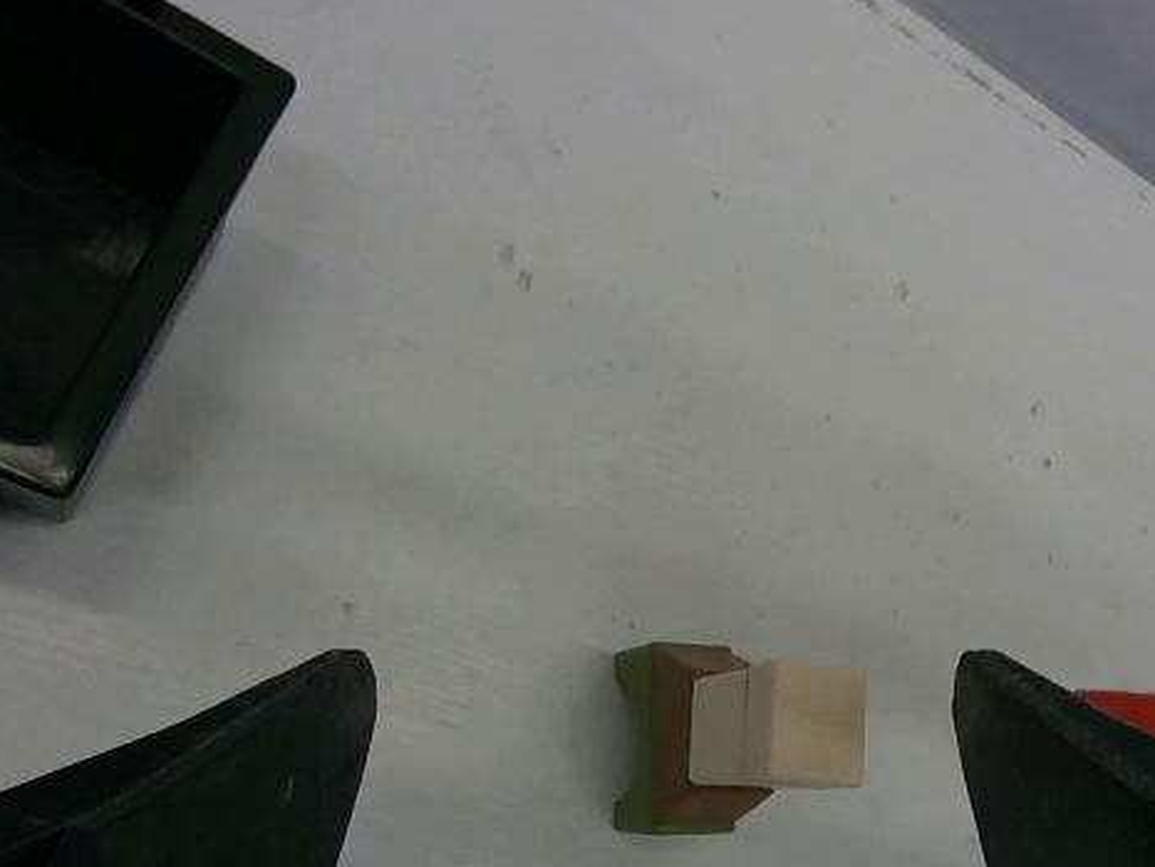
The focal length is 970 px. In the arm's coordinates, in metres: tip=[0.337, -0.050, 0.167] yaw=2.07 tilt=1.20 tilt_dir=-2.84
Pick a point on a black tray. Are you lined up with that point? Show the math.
Black tray: pixel (83, 130)
Going straight down, the gripper lands at: (412, 791)
Offset right in the picture ≈ -0.112 m
Offset up in the picture ≈ 0.168 m
Picture right, in the arm's axes = (cos(yaw), sin(yaw)) = (cos(2.07), sin(2.07)) = (-0.479, 0.878)
Picture up, in the arm's axes = (-sin(yaw), cos(yaw)) = (-0.878, -0.479)
Move = offset right * picture right + offset up * picture up = -0.112 * (-0.479, 0.878) + 0.168 * (-0.878, -0.479) = (-0.094, -0.179) m
Target = tip + move = (0.337, -0.050) + (-0.094, -0.179) = (0.243, -0.229) m
Length of the move = sqrt((-0.094)^2 + (-0.179)^2) = 0.202 m
Lined up (within 0.02 m)? 0.202 >= 0.02, so no
